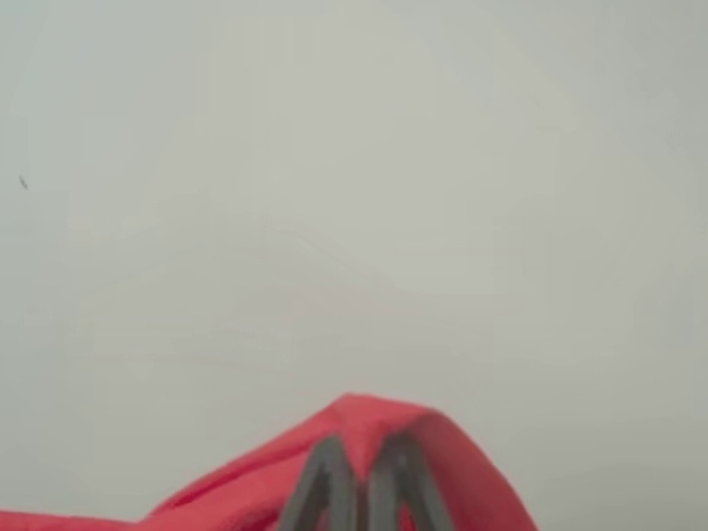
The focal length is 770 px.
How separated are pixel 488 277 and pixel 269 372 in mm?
169

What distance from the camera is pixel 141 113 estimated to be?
1.722 feet

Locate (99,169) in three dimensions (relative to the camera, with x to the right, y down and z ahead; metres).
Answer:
(-0.169, -0.061, 0.545)

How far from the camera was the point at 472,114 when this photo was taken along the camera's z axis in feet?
1.513

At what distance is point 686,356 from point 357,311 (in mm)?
208

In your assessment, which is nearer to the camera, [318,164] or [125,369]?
[318,164]

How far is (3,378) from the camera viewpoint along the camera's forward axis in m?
0.614

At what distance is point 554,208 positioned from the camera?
1.501 ft

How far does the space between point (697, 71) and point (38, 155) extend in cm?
41.8

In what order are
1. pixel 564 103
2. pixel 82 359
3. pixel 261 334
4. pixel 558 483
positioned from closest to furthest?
pixel 564 103 < pixel 558 483 < pixel 261 334 < pixel 82 359

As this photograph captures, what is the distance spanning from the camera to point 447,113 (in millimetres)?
465

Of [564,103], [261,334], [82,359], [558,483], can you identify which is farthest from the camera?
[82,359]

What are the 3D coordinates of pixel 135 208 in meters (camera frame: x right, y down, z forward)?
(-0.146, -0.036, 0.543)

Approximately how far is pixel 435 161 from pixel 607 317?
0.456 feet

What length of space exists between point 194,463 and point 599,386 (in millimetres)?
306

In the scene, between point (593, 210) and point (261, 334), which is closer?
point (593, 210)

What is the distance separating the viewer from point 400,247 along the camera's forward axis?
1.610 feet

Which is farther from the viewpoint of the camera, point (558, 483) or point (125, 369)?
point (125, 369)

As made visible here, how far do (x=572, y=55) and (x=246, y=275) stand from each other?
24.1cm

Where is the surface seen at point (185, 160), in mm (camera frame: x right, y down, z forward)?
(-107, -65, 523)

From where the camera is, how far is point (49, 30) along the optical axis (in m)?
0.533

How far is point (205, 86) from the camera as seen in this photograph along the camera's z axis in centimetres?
50.7

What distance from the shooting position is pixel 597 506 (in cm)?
48.4
